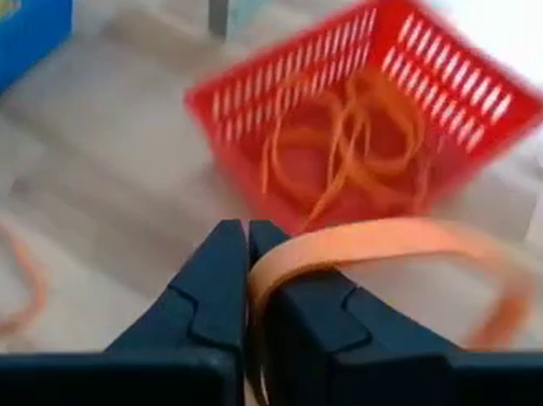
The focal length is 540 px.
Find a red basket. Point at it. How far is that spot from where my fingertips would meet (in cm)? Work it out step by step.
Where the fingertips would meet: at (256, 237), depth ≈ 10.9 cm
Red basket: at (375, 121), depth ≈ 31.9 cm
Forward = object depth − fingertip depth = 31.9 − 10.9 = 21.0 cm
Right of the fingertips ≈ 9.1 cm
Down from the fingertips ≈ -3.3 cm
Total distance = √(forward² + right² + down²) = √(21.0² + 9.1² + (-3.3)²) = 23.1 cm
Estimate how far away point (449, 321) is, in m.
0.264
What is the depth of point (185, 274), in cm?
7.8
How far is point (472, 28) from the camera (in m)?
0.371
